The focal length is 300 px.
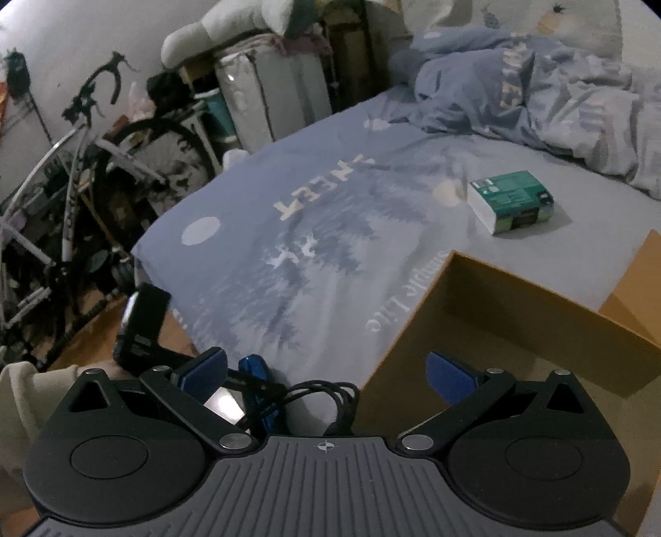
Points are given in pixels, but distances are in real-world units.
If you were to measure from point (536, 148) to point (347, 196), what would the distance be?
486mm

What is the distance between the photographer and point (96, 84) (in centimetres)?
72.8

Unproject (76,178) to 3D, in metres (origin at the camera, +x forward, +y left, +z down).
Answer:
(0.852, 0.960, -0.381)

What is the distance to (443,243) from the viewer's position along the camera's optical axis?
0.425 meters

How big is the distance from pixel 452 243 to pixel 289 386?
0.295 metres

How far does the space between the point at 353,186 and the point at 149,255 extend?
442mm

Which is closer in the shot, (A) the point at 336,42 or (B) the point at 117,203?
(A) the point at 336,42

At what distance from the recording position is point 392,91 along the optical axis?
96.0 cm

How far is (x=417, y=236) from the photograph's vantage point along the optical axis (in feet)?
1.460

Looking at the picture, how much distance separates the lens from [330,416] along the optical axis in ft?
0.974

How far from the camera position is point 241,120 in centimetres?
116.4

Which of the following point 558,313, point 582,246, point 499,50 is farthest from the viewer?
point 499,50

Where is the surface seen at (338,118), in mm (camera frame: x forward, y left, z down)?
(852, -31, -480)

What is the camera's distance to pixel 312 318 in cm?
38.5

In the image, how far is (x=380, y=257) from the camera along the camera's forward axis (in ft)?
1.415

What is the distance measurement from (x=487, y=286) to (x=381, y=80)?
1.321m

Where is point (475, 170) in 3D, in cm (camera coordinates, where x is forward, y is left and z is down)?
(54.0, -29.1, -21.2)

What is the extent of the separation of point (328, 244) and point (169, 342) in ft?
2.489

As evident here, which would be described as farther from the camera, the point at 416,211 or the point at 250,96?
the point at 250,96

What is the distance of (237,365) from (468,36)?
3.837 ft

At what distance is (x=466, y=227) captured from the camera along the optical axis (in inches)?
17.27

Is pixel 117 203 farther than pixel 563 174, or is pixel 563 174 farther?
pixel 117 203

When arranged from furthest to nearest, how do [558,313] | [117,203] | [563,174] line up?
1. [117,203]
2. [563,174]
3. [558,313]
